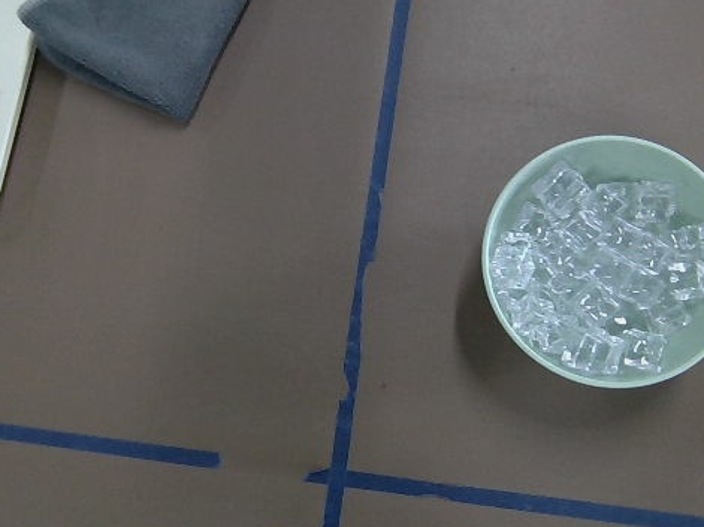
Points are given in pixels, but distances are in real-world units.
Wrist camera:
distance from the point at 224,397 to the point at 323,281 is roughly 94 mm
The z-distance from the camera to the point at 417,35 is 453 mm.
The camera is separated from the point at 224,397 by 423 mm.
The point at 624,123 is at a depth of 431 mm.
The distance from the camera to the point at 658,3 is 443 mm.
